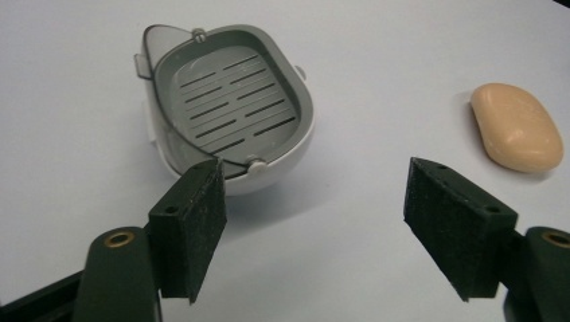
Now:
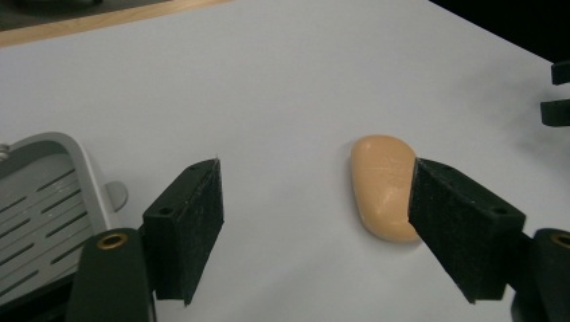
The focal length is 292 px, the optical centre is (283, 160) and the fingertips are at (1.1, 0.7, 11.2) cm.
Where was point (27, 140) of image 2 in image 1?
[221, 30]
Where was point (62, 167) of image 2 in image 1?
[245, 54]
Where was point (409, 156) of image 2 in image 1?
[533, 101]
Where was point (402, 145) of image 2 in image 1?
[524, 93]
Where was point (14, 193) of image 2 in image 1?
[205, 69]
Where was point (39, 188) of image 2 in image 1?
[226, 67]
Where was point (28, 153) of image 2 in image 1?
[218, 41]
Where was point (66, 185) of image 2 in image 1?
[249, 67]
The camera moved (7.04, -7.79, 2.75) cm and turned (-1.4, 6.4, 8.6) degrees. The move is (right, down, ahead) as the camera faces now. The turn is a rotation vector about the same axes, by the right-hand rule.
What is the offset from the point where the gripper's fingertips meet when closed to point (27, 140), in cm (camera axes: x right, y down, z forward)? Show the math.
Match in image 1: (221, 30)
Lens distortion: small
Without the rotation = (221, 30) rotated by (1.4, -6.4, -8.6) degrees = (165, 30)
Shift in x = 165 - 27 = 138 px
Pixels from centre = 165 - 283 = -118 px
Depth = (focal length · move right - pixels from centre · move ahead) / shift = (292 · 7.04 - (-118) · 2.75) / 138 = (2055.68 - (-324.5)) / 138 = 2380.18 / 138 = 17.2 cm
Right of the camera ≈ -15.3 cm
Down from the camera ≈ -1.2 cm
From the fingertips = (right, down, depth) - fingertips = (-15.3, -1.2, 17.2) - (1.1, 0.7, 11.2) = (-16.4, -1.9, 6.0) cm
Would the fingertips close on that exact spot? no
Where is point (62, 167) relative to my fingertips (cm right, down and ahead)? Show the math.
Match in image 1: (245, 54)
Lens distortion: small
Without the rotation = (245, 54) rotated by (1.4, -6.4, -8.6) degrees = (194, 53)
Shift in x = 194 - 62 = 132 px
Pixels from centre = 194 - 283 = -89 px
Depth = (focal length · move right - pixels from centre · move ahead) / shift = (292 · 7.04 - (-89) · 2.75) / 132 = (2055.68 - (-244.75)) / 132 = 2300.43 / 132 = 17.4 cm
Right of the camera = (x - centre x) · depth / focal length = (62 - 283) · 17.4 / 292 = -13.2 cm
Down from the camera = (y - centre y) · depth / focal length = (167 - 160) · 17.4 / 292 = 0.4 cm
From the fingertips = (right, down, depth) - fingertips = (-13.2, 0.4, 17.4) - (1.1, 0.7, 11.2) = (-14.3, -0.3, 6.2) cm
Would the fingertips close on that exact spot? no
